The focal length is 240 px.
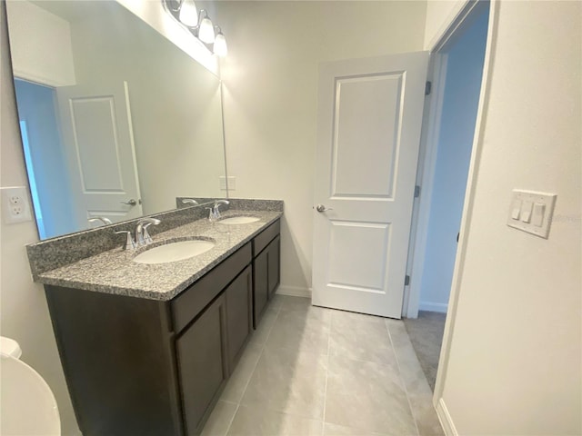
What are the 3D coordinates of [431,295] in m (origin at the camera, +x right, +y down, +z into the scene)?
(1.22, 0.68, 2.06)

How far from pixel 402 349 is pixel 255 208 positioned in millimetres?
1585

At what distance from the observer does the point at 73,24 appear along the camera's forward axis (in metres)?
0.97

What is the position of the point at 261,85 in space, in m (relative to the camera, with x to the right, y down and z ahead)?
(-0.25, -1.12, 2.00)

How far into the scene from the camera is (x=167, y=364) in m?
0.81

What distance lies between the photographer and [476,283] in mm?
917

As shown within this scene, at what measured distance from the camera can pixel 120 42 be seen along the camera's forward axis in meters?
1.19

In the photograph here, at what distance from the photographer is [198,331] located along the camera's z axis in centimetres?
93

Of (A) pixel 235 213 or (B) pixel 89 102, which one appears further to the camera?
(A) pixel 235 213

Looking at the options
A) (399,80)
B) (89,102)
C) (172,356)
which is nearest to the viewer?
(172,356)

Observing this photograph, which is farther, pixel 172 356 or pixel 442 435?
pixel 442 435

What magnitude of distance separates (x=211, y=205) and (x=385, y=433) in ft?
6.01

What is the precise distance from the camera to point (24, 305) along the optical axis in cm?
83

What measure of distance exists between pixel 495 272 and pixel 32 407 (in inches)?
54.6

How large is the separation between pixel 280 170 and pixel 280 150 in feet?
0.56

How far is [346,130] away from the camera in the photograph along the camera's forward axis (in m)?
1.78

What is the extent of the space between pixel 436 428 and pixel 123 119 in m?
2.18

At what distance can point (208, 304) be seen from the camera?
1.00 metres

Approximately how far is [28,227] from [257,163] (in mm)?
1529

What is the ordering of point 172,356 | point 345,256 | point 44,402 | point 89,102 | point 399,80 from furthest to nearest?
point 345,256, point 399,80, point 89,102, point 172,356, point 44,402

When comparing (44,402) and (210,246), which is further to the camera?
(210,246)

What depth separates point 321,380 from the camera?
137 centimetres

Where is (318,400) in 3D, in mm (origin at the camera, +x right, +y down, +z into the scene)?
(146, 961, 1246)
